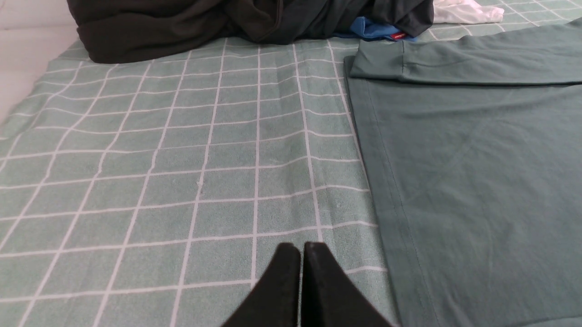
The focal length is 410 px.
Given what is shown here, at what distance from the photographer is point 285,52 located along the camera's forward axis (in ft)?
1.820

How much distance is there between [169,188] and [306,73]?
232mm

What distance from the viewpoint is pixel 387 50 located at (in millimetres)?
518

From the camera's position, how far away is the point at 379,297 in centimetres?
25.9

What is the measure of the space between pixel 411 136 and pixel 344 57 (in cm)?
18.6

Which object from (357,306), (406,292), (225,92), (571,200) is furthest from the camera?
(225,92)

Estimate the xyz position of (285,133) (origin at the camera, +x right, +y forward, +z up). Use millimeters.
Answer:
(-5, 405, 30)

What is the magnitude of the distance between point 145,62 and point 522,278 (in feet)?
1.628

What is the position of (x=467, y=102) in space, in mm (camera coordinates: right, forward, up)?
(182, 425, 62)

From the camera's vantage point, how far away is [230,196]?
34.0cm

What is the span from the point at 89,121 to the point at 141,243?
0.203m

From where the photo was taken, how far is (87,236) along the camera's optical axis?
313 millimetres

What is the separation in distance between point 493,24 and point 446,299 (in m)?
0.484

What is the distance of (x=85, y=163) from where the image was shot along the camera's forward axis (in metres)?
0.385

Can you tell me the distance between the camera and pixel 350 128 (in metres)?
0.407

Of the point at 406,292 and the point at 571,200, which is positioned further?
the point at 571,200

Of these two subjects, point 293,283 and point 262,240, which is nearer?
point 293,283

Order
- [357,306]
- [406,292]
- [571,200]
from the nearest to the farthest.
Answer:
[357,306] < [406,292] < [571,200]

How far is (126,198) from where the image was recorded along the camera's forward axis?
345 mm

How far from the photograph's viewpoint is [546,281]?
0.262m

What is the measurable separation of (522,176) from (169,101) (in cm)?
36.2

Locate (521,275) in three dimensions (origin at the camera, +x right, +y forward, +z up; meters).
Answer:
(0.150, 0.267, -0.073)

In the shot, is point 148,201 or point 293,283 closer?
point 293,283
